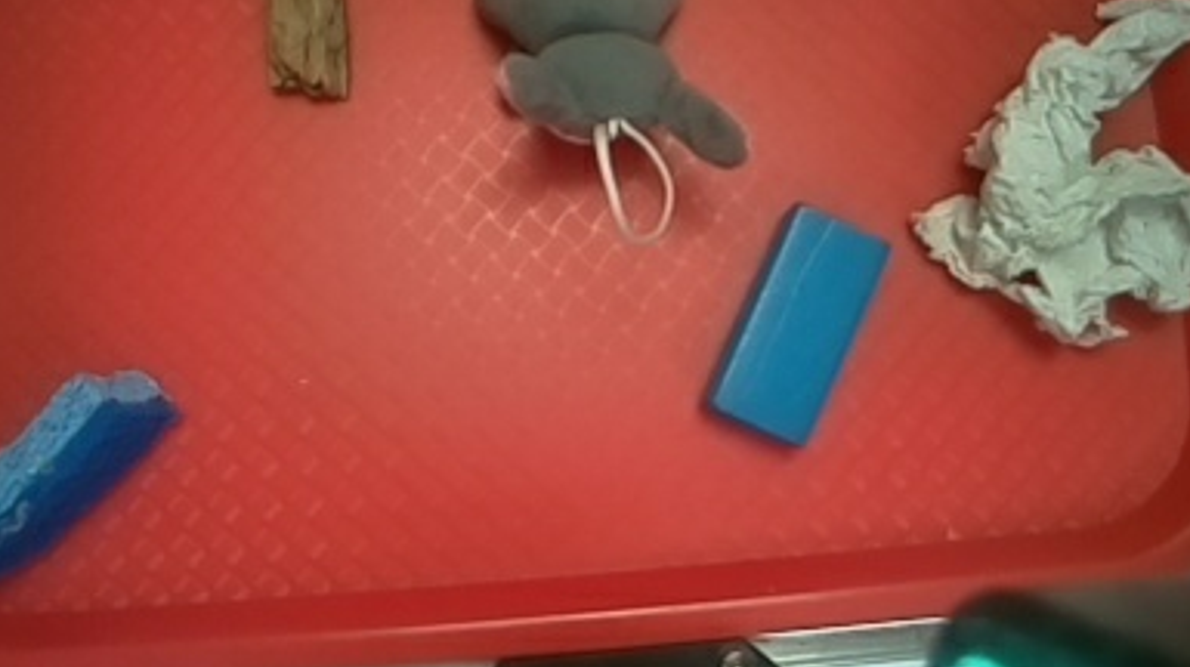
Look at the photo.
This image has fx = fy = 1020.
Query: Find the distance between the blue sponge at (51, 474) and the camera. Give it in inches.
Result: approximately 10.5in
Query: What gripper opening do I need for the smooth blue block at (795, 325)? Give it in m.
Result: approximately 0.031m
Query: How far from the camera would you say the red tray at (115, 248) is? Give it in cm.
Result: approximately 28.4cm
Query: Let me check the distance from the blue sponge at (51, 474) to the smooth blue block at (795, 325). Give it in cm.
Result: approximately 20.1cm
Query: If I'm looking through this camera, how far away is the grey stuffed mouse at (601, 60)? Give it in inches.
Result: approximately 9.8in
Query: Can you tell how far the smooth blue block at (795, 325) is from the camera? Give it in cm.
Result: approximately 27.0cm
